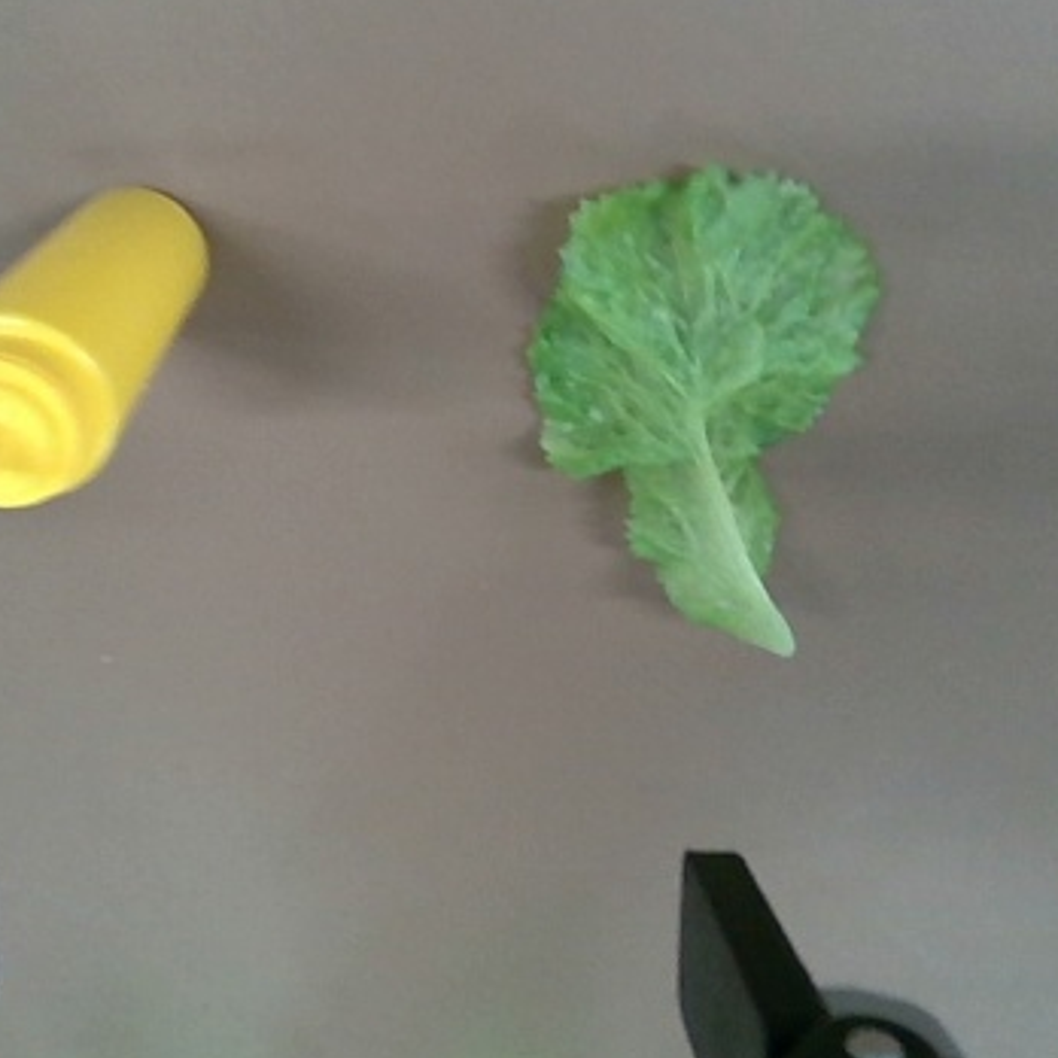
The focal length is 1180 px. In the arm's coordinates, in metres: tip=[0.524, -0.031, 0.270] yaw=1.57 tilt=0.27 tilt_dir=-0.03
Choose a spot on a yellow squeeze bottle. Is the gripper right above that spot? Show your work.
Yellow squeeze bottle: at (28, 384)
Where the gripper would land: (390, 329)
Offset right in the image ≈ -0.077 m
Offset up in the image ≈ 0.032 m, after correcting for the viewing angle (in raw pixels, the point is below the landing spot)
Image right, in the arm's axes = (cos(yaw), sin(yaw)) = (cos(1.57), sin(1.57)) = (0.001, 1.000)
Image up, in the arm's axes = (-sin(yaw), cos(yaw)) = (-1.000, 0.001)
Move = offset right × image right + offset up × image up = -0.077 × (0.001, 1.000) + 0.032 × (-1.000, 0.001) = (-0.032, -0.077) m
New position = tip + move = (0.524, -0.031) + (-0.032, -0.077) = (0.492, -0.108) m
Distance to move = √((-0.032)² + (-0.077)²) = 0.083 m
Lined up (within 0.02 m)? 0.083 ≥ 0.02, so no
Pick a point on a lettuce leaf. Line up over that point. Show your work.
Lettuce leaf: at (709, 305)
Where the gripper would land: (390, 329)
Offset right in the image ≈ 0.106 m
Offset up in the image ≈ 0.014 m
Image right, in the arm's axes = (cos(yaw), sin(yaw)) = (cos(1.57), sin(1.57)) = (0.001, 1.000)
Image up, in the arm's axes = (-sin(yaw), cos(yaw)) = (-1.000, 0.001)
Move = offset right × image right + offset up × image up = 0.106 × (0.001, 1.000) + 0.014 × (-1.000, 0.001) = (-0.014, 0.106) m
New position = tip + move = (0.524, -0.031) + (-0.014, 0.106) = (0.510, 0.075) m
Distance to move = √((-0.014)² + 0.106²) = 0.107 m
Lined up already (within 0.02 m)? 0.107 ≥ 0.02, so no
